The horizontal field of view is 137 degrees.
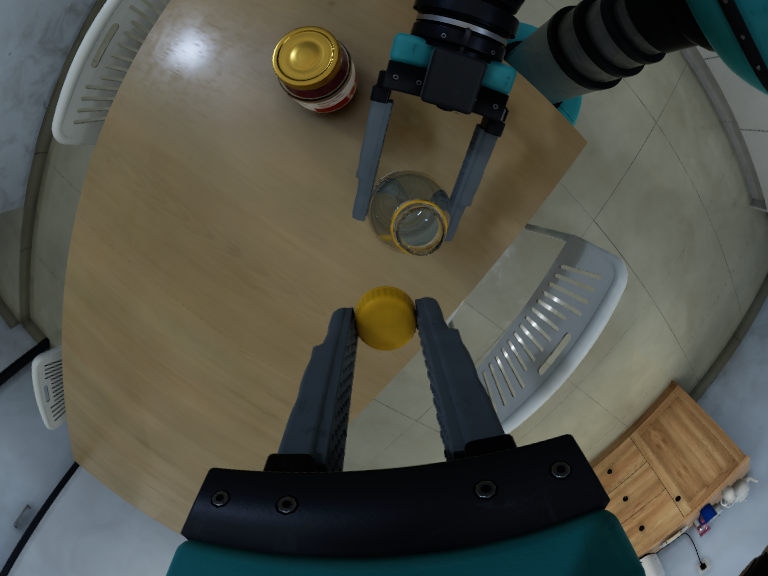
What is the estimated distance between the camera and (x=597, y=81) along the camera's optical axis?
0.368 meters

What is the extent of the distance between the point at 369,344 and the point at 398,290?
0.031 m

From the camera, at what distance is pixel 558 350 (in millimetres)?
1313

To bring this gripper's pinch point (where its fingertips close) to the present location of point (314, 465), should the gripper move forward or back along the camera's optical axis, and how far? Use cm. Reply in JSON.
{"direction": "back", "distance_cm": 9.7}

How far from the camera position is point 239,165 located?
0.346 meters

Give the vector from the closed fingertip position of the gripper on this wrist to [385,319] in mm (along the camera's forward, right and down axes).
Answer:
(-13, 0, 0)

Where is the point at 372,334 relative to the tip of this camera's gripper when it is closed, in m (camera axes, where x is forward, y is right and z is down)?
(-0.010, -0.007, 0.008)

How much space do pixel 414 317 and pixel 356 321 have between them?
0.028m

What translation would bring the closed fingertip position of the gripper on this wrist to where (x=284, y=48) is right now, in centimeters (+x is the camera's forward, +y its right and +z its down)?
(4.5, -8.6, -21.9)

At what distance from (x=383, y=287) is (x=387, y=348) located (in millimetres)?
31

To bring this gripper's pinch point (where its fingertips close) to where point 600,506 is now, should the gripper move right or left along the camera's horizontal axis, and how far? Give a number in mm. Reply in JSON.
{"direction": "right", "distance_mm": 37}

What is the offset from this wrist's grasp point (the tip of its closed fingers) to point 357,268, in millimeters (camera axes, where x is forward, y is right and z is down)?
(225, -34, -39)

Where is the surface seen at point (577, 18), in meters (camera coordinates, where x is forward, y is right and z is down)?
(0.283, 0.275, -0.382)

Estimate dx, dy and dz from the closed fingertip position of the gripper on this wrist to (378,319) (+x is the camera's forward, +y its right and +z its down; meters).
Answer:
(-0.013, -0.004, 0.000)

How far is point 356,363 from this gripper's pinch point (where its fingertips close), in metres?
0.292

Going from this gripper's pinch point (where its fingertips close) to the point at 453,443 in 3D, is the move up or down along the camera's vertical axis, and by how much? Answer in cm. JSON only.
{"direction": "down", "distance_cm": 2.4}

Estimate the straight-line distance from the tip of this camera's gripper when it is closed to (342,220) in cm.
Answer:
23.1

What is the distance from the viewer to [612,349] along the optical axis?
1.321 m

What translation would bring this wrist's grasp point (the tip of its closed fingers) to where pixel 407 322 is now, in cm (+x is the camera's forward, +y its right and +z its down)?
(-1.2, 1.0, 0.1)

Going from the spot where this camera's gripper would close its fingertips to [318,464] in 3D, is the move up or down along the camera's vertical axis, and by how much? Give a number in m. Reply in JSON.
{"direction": "down", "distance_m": 0.029}
